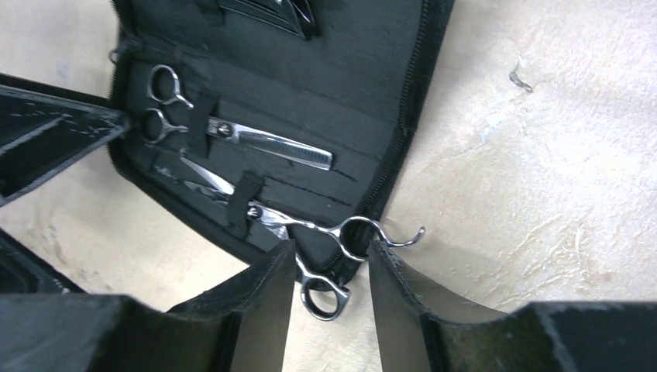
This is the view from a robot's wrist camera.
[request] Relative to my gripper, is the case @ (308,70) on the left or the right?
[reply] left
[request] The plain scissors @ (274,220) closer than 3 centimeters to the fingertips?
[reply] nope
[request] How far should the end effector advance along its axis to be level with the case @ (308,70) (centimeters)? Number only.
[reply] 8.9
